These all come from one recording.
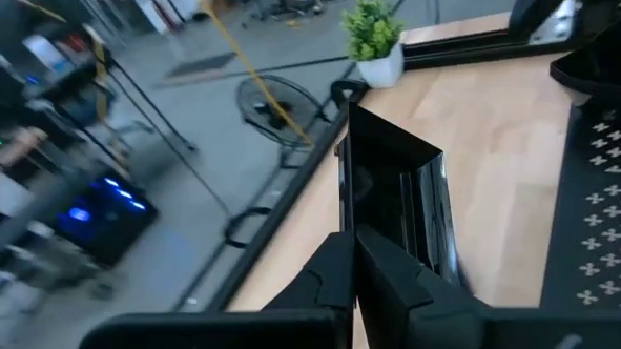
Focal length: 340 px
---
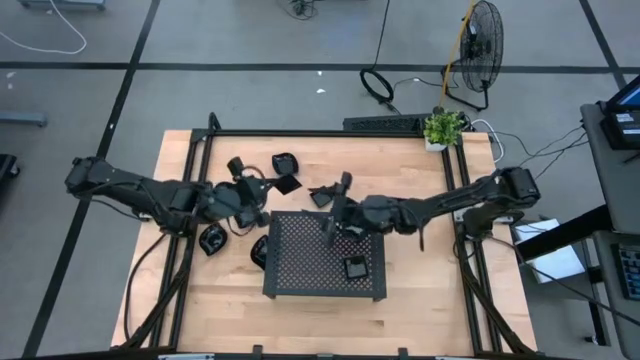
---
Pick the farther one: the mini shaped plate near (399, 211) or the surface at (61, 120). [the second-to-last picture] the surface at (61, 120)
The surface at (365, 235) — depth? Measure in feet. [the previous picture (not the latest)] about 0.3 feet
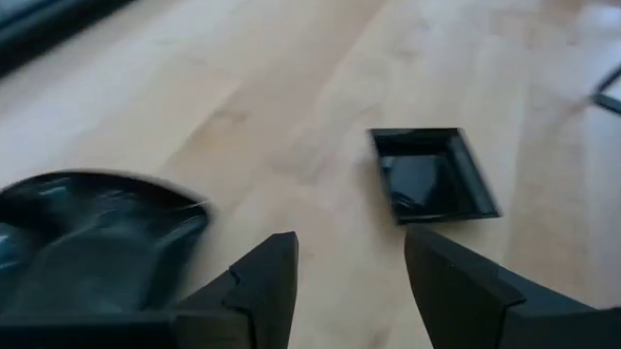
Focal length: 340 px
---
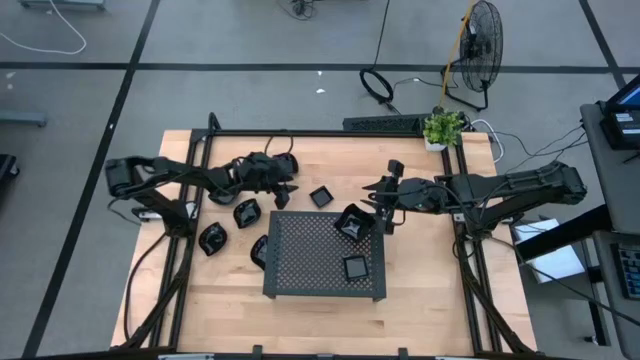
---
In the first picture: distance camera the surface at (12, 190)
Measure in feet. about 8.8 feet
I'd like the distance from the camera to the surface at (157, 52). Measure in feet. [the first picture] about 19.5 feet
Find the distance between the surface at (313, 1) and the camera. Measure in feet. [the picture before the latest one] about 1.0 feet
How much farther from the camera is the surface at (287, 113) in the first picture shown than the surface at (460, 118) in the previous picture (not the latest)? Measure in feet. 5.4 feet
